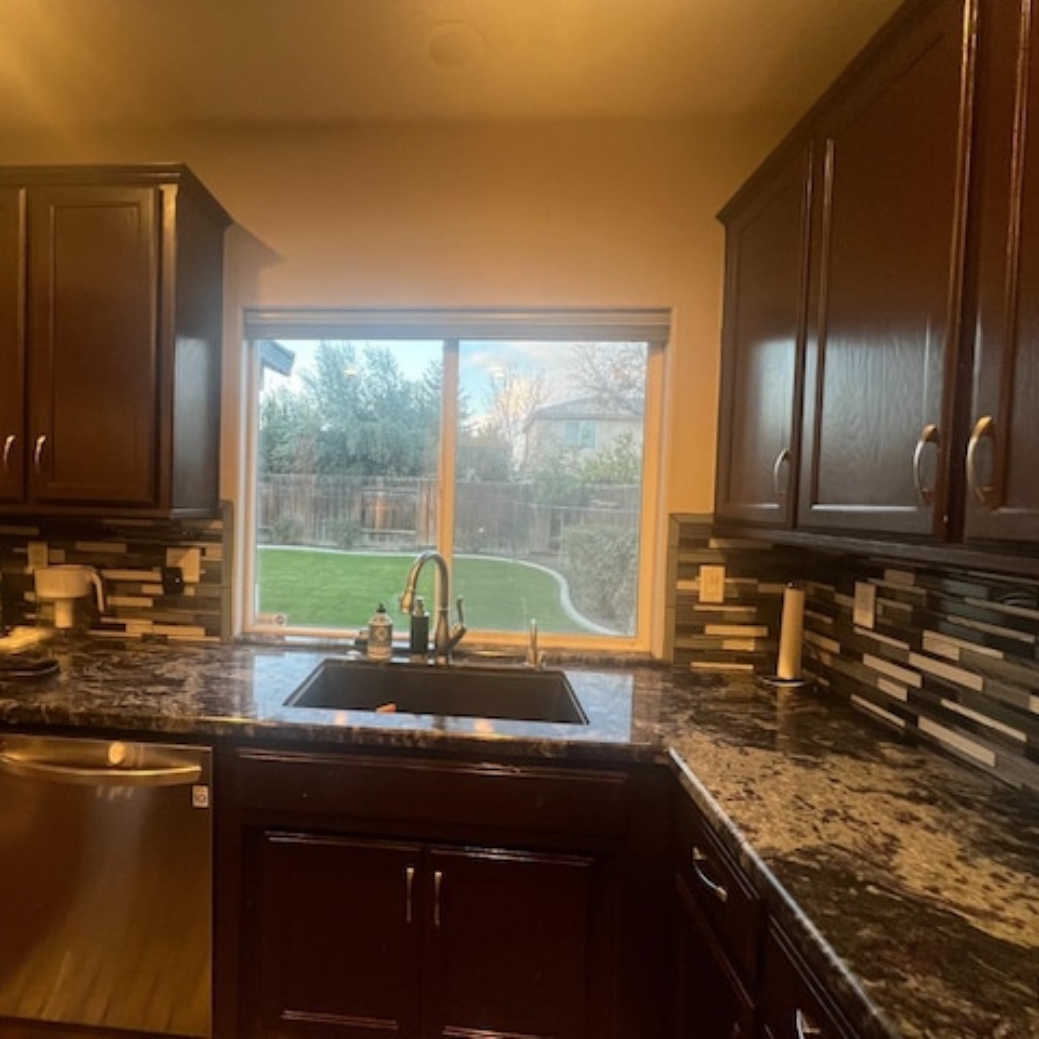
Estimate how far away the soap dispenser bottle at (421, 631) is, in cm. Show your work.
Edge pixels: (419, 597), (419, 657)
Actual size ≈ 19.5 cm
Size in pixels = 657 - 597 = 60 px
Focal length ≈ 640 px
Depth = focal length · actual size / size in pixels = 640 · 19.5 / 60 = 208.0 cm
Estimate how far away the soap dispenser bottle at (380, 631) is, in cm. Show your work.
Edge pixels: (380, 603), (379, 660)
Actual size ≈ 18.4 cm
Size in pixels = √((380 - 379)² + (660 - 603)²) = 57 px
Depth = focal length · actual size / size in pixels = 640 · 18.4 / 57 = 206.6 cm
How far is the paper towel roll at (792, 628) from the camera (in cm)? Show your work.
Edge pixels: (795, 585), (787, 683)
Actual size ≈ 29.0 cm
Size in pixels = √((795 - 787)² + (683 - 585)²) = 98 px
Depth = focal length · actual size / size in pixels = 640 · 29.0 / 98 = 189.4 cm
